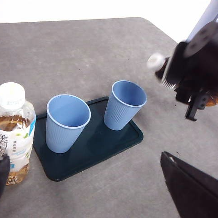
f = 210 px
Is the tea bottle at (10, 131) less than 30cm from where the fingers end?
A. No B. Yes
B
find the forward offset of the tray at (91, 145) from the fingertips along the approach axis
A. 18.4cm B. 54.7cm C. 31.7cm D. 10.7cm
C
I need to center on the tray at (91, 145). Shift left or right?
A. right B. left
A
